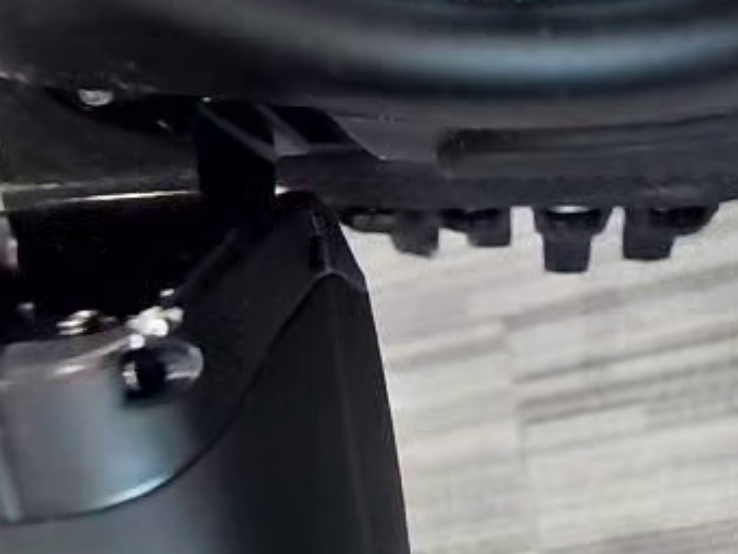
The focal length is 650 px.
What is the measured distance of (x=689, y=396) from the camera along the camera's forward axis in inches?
19.57

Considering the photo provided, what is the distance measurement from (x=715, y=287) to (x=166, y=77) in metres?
0.538

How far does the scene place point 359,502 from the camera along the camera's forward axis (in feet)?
0.228

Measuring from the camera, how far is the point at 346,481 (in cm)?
6.8

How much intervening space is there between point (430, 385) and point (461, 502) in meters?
0.103

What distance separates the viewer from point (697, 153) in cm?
6.2

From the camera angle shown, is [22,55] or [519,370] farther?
[519,370]

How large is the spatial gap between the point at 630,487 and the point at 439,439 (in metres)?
0.165

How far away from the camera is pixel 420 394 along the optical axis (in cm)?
58.6

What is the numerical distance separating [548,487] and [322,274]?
0.514m

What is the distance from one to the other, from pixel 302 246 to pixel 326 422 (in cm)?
1.8

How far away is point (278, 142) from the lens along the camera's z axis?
70mm

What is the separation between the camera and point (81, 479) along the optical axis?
0.171ft

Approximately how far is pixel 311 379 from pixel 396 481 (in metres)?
0.023

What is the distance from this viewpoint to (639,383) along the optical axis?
513mm

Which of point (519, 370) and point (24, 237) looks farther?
point (519, 370)

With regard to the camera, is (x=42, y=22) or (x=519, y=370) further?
(x=519, y=370)

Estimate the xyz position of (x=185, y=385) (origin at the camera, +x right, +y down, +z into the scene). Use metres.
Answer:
(-0.014, 0.008, 0.053)

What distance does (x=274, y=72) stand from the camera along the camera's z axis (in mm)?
54

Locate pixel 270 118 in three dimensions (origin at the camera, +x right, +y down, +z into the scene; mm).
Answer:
(-9, -15, 66)

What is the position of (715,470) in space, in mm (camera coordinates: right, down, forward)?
(271, 152, 481)
